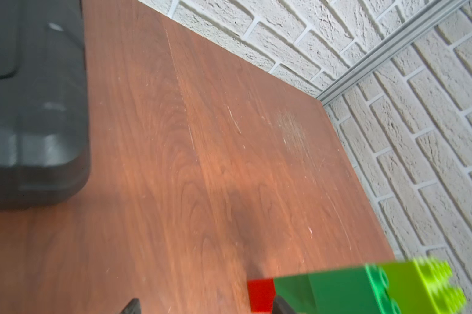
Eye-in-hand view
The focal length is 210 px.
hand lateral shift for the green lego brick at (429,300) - right 12 cm
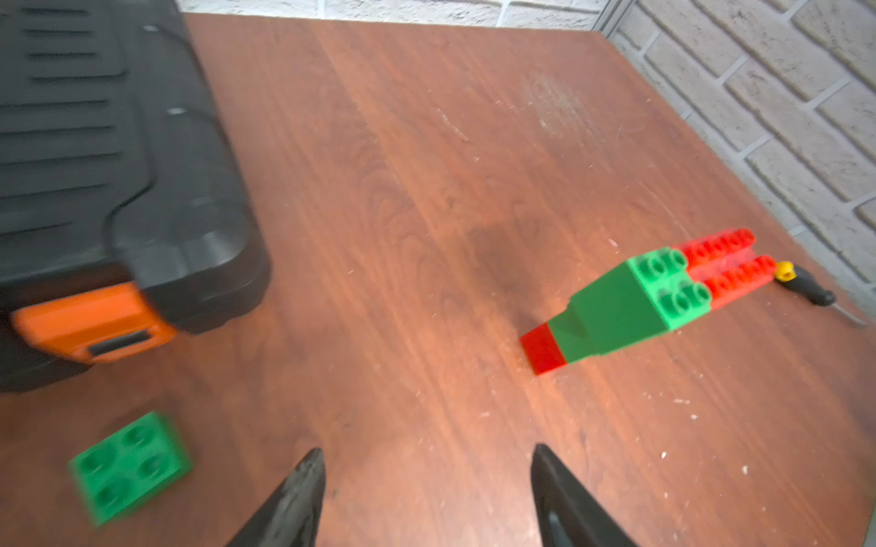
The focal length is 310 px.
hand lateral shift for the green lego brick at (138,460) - left 14 cm
